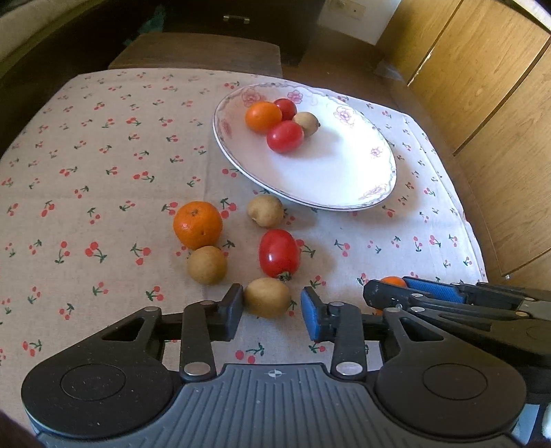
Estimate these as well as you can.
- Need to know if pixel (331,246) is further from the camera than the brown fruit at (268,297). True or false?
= True
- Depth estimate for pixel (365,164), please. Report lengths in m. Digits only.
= 0.26
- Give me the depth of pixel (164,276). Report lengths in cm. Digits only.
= 17
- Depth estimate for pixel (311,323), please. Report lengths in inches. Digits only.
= 4
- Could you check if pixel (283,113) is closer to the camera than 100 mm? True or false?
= False
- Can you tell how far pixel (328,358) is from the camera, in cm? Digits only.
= 17
